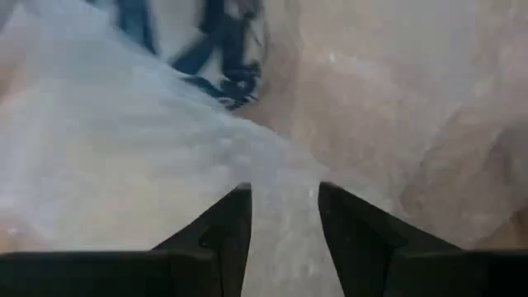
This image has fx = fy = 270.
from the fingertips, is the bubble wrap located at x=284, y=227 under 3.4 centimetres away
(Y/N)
N
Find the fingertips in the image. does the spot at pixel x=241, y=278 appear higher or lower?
lower
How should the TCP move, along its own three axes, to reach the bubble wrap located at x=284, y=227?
right by 0.2 centimetres, down by 4.4 centimetres and forward by 3.7 centimetres
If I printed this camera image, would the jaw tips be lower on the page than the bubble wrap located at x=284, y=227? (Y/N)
N
